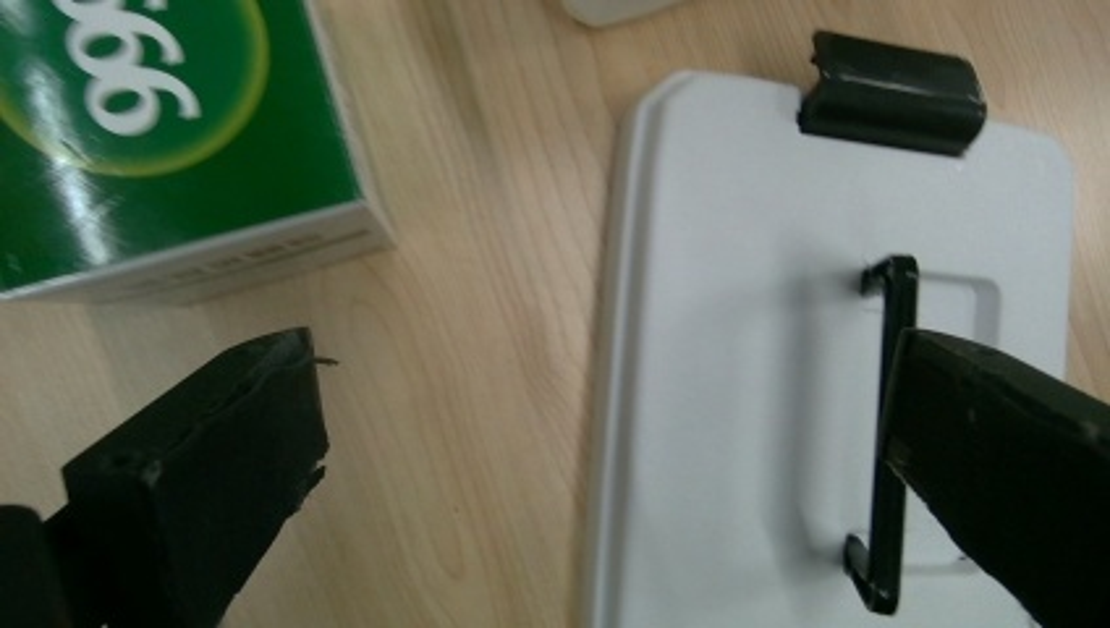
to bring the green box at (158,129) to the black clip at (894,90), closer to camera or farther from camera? farther
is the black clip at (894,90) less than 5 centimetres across Yes
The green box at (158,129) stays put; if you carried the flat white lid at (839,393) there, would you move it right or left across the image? left
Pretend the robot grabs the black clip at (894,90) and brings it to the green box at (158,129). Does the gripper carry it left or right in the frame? left
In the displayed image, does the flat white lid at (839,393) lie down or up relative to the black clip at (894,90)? down
